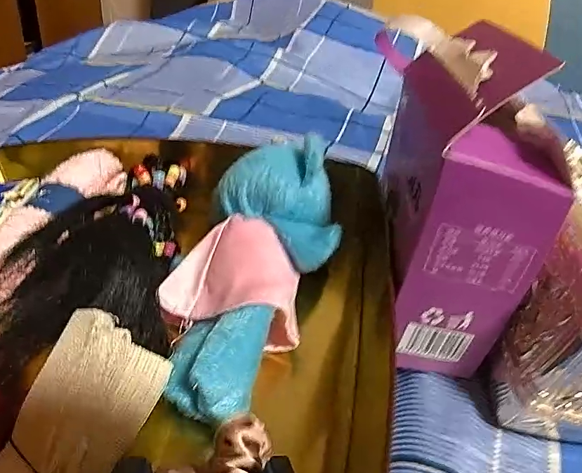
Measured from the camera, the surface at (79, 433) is 4.8 in away.
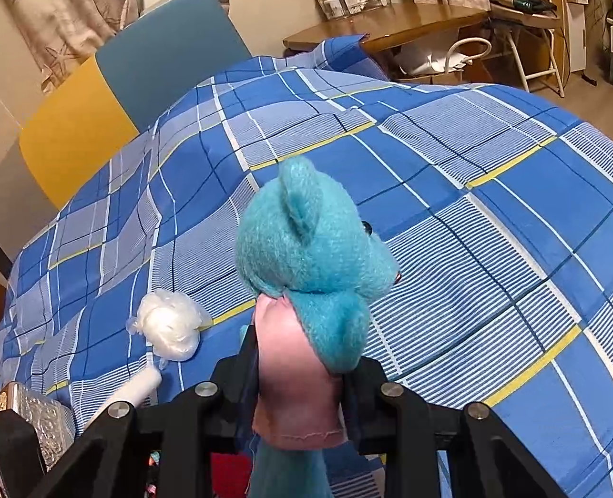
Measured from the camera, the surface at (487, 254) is 7.7 in away.
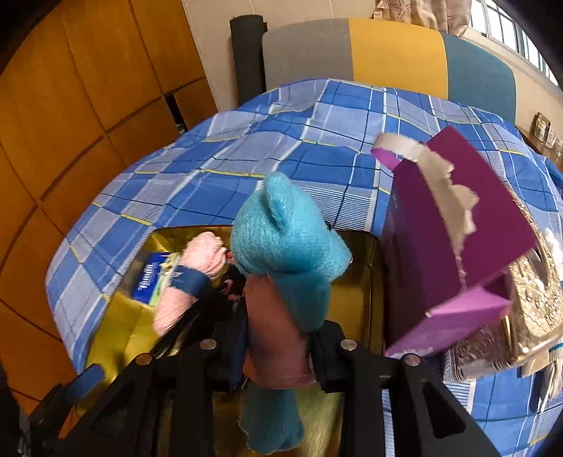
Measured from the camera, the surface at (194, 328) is 6.4 in away.
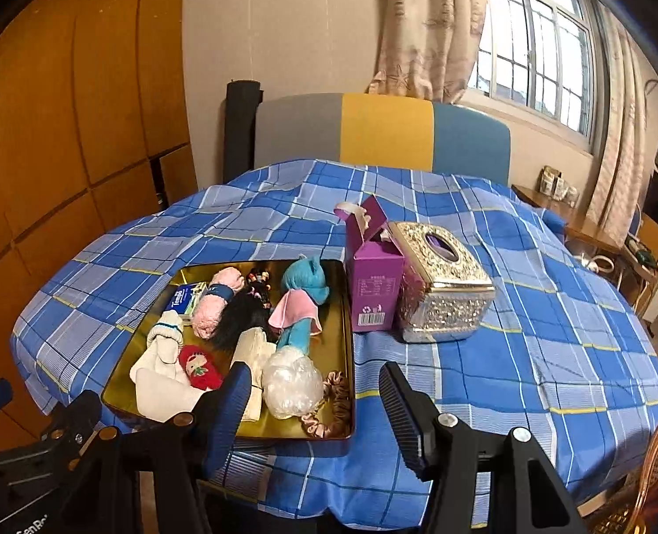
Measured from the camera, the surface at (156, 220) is 29.2 in away.
